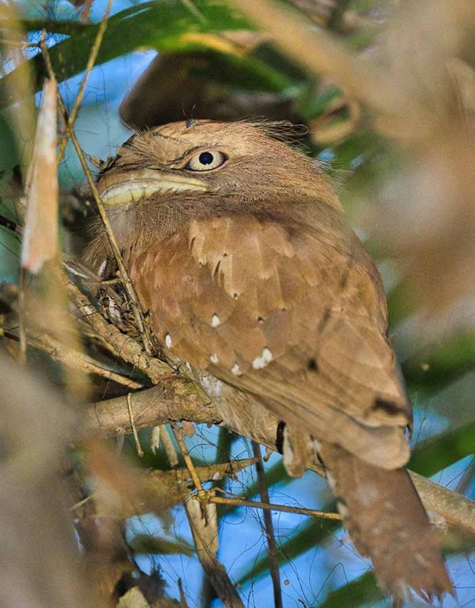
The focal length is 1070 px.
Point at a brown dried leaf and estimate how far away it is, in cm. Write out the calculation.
Pixel: (42, 190)
Edges: (35, 272), (51, 79)
Size in the image = √((51 − 35)² + (272 − 79)²) = 194 px
True size ≈ 6.5 cm
Distance from the camera = focal length × true size / size in the image = 1070 × 6.5 / 194 = 35.9 cm
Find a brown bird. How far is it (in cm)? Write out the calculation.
Pixel: (275, 314)
Edges: (158, 128), (448, 590)
Size in the image = √((448 − 158)² + (590 − 128)²) = 545 px
True size ≈ 21.6 cm
Distance from the camera = focal length × true size / size in the image = 1070 × 21.6 / 545 = 42.4 cm
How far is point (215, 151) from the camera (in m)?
0.48
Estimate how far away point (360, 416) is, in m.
0.39
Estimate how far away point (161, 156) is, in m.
0.48
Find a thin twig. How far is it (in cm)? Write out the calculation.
Pixel: (106, 222)
Edges: (41, 40), (150, 354)
Size in the image = √((150 − 41)² + (354 − 40)²) = 332 px
True size ≈ 13.7 cm
Distance from the camera = focal length × true size / size in the image = 1070 × 13.7 / 332 = 44.2 cm
